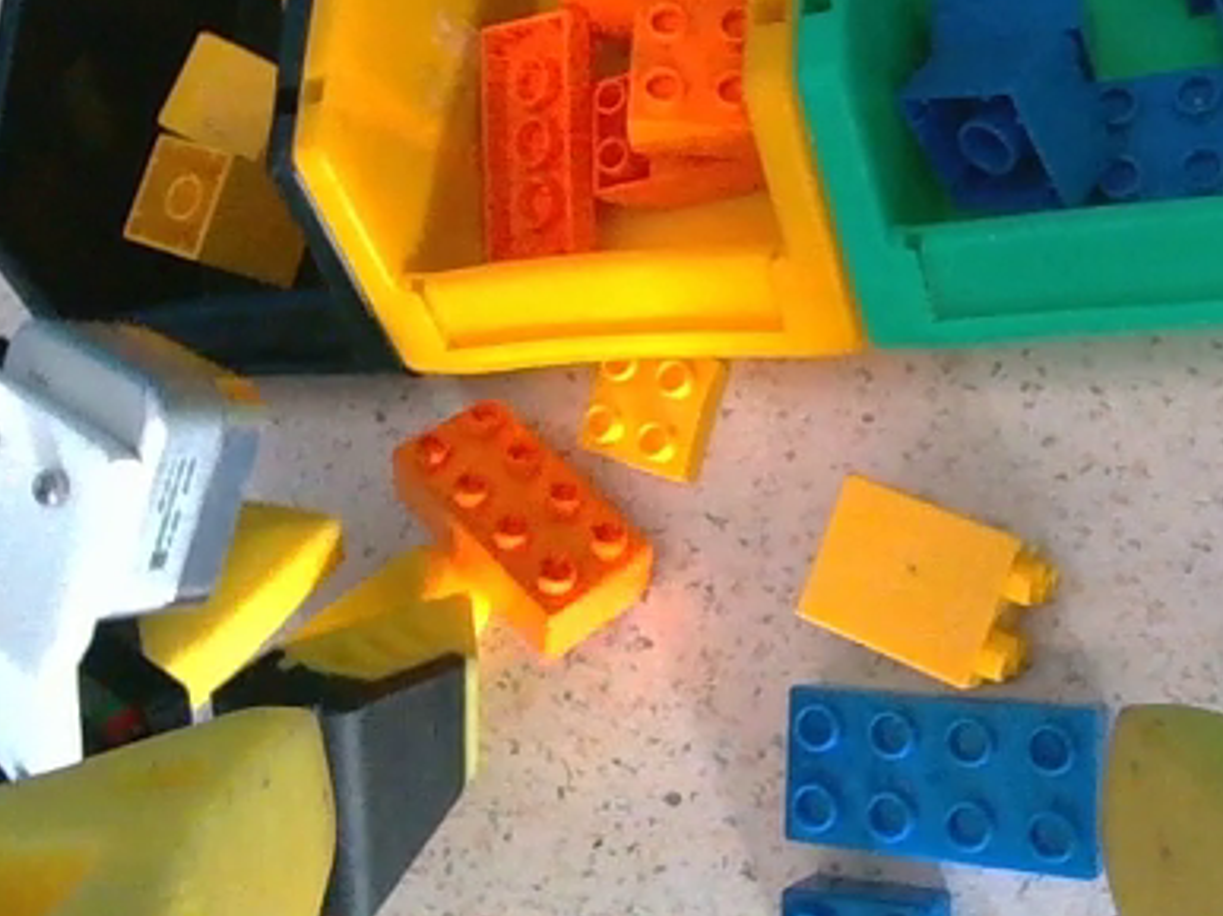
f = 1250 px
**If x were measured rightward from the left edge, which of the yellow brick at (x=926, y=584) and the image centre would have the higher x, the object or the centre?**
The object

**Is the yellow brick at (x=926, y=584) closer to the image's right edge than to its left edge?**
Yes

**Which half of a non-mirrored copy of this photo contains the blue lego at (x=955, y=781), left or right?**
Right

